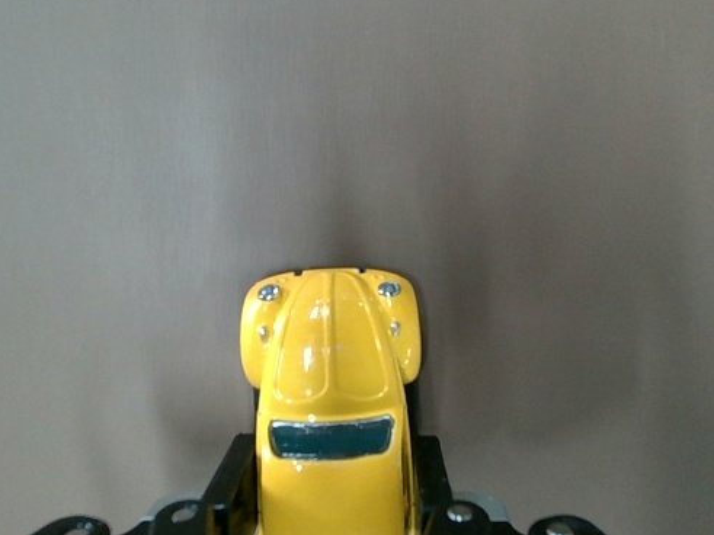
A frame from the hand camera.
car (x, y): x=329, y=377
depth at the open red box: can't see any open red box
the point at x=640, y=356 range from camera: 16.3 cm
